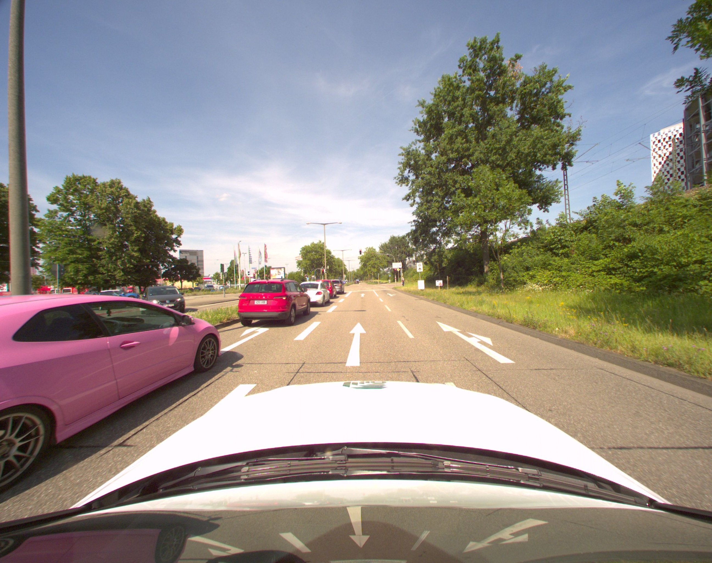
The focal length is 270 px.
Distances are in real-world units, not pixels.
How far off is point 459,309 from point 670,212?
36.1 feet

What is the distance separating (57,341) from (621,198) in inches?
961

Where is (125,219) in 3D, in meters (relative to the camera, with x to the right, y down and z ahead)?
(-44.65, -11.29, 50.53)

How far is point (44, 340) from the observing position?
233 centimetres

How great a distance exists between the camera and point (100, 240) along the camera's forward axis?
46.8 metres

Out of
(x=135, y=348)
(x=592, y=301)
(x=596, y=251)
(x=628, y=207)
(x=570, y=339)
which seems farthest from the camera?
(x=628, y=207)

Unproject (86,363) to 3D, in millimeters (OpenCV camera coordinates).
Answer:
(-2648, 797, 2567)

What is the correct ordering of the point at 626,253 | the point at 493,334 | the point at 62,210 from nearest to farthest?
the point at 493,334 → the point at 626,253 → the point at 62,210

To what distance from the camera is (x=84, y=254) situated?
46849 mm

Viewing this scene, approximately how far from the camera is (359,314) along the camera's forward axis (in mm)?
11758

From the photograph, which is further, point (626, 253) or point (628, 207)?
point (628, 207)

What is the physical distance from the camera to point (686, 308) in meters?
6.91

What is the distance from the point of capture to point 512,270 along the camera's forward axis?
66.5ft

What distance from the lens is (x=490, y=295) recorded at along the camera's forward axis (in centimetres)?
1662

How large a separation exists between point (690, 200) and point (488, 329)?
13385 millimetres

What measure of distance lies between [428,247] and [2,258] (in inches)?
2949

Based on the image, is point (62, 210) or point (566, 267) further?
point (62, 210)

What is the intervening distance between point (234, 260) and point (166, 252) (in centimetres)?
1567

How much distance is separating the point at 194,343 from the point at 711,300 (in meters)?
13.4

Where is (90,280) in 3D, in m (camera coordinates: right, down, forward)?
(-47.58, 0.04, 46.86)

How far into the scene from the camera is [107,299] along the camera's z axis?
3098 mm

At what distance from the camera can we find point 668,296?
8305 mm

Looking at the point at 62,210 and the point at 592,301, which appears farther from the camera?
the point at 62,210
